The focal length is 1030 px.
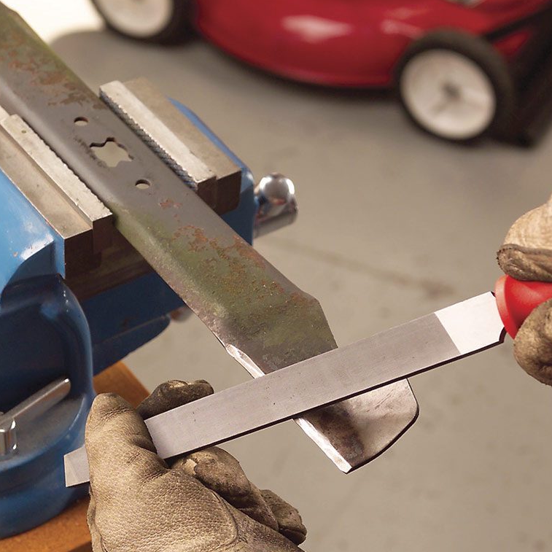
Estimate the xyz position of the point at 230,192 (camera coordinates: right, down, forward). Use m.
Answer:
(-0.04, -0.07, 0.91)

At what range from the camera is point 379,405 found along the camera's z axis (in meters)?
0.73

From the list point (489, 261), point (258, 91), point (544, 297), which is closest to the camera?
point (544, 297)

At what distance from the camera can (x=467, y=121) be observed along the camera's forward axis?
2.44 m

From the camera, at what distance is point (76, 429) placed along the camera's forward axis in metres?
0.91

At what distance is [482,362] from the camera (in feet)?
6.76

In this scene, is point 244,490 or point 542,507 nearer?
point 244,490

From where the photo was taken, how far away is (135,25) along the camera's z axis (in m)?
2.67

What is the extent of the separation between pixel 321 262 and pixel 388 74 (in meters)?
0.58

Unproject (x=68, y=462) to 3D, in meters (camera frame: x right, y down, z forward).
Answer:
(-0.17, 0.15, 0.81)

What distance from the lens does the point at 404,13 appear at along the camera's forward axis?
8.01ft

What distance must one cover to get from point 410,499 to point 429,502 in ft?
0.11

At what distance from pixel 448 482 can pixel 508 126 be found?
948 millimetres

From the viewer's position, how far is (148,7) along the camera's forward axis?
8.62ft

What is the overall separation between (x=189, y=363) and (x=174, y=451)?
1233 mm

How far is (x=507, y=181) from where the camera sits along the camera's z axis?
7.86ft

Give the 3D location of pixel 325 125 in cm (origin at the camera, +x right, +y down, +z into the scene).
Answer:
(12, -37, 252)

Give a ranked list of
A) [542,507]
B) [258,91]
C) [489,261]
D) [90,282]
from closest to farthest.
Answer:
[90,282] → [542,507] → [489,261] → [258,91]

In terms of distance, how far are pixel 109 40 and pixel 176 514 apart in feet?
7.06

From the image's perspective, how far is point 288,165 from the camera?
2.39 metres

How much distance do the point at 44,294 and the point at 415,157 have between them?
1732mm

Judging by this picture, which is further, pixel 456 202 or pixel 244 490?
pixel 456 202

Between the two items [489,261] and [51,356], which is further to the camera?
[489,261]
